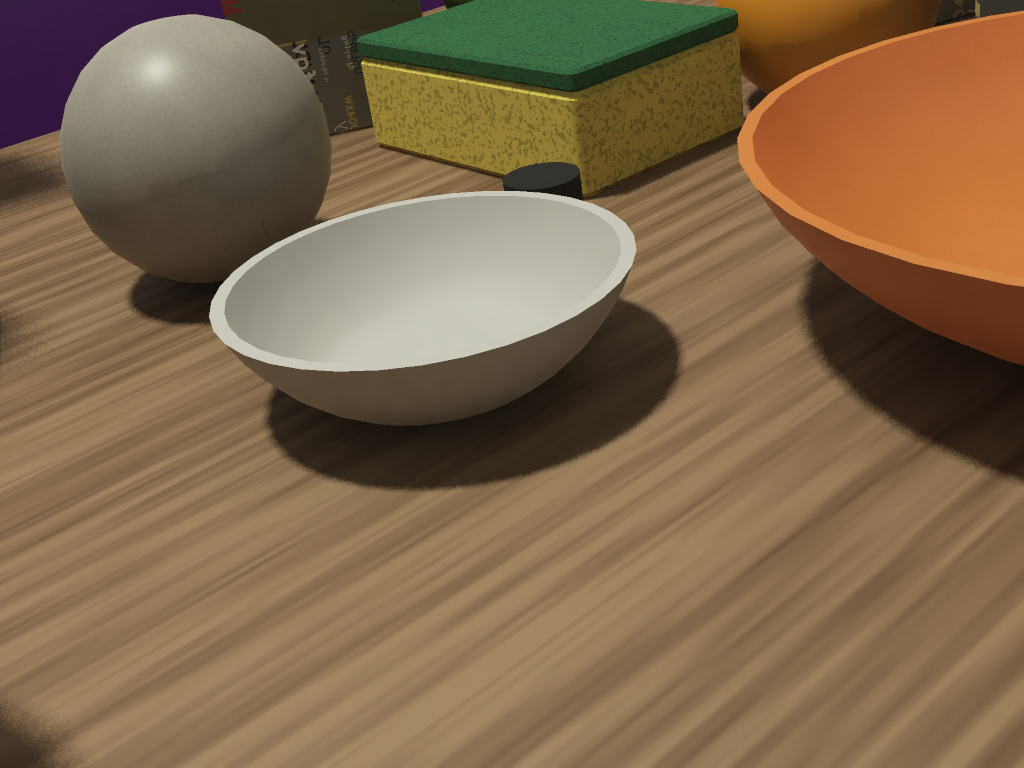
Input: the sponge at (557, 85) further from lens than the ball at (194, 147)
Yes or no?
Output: yes
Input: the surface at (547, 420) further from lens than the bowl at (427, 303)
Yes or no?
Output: no
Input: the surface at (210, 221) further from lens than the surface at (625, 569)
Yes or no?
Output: yes
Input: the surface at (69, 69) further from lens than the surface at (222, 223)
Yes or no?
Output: yes
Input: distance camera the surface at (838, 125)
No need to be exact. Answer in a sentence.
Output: The distance from the camera to the surface at (838, 125) is 11 inches.
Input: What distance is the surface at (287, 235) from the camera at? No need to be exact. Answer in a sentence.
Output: The camera is separated from the surface at (287, 235) by 12 inches.
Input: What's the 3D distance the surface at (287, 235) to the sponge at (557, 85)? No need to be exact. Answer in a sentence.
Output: The direct distance between the surface at (287, 235) and the sponge at (557, 85) works out to 3 inches.
